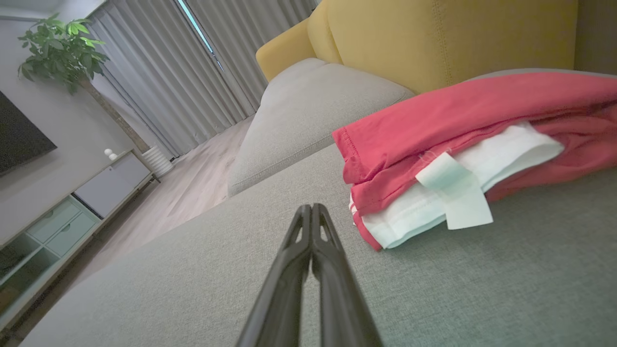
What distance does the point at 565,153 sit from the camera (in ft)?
0.491

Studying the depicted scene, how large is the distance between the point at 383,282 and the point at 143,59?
13.645 feet

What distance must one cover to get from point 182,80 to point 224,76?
0.594 metres

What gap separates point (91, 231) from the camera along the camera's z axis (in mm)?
1921

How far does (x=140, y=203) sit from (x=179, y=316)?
2879mm

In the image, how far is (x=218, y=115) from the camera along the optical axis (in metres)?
3.566

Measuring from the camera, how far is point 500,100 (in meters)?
0.168

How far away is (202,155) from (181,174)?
36.0 cm

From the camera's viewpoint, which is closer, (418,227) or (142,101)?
(418,227)

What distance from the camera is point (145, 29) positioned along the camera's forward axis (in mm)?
2949

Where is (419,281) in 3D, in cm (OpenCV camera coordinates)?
(7.6, 6.1, 16.2)

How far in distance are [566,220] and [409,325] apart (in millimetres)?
123

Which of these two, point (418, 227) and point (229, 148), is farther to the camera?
point (229, 148)

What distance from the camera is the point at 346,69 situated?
3.381ft

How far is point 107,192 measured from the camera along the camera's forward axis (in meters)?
2.174

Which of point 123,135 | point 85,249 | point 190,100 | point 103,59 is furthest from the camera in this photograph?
point 190,100

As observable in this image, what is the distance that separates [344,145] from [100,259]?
2.306 m

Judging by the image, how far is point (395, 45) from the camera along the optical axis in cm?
61.1

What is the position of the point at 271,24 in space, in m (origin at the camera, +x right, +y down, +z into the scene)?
(-0.482, -2.181, 3.029)

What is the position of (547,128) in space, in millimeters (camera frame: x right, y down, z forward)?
(155, -42, 148)

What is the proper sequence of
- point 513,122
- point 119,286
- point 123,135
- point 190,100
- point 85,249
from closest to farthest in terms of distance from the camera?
1. point 513,122
2. point 119,286
3. point 85,249
4. point 123,135
5. point 190,100

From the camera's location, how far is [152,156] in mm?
2999
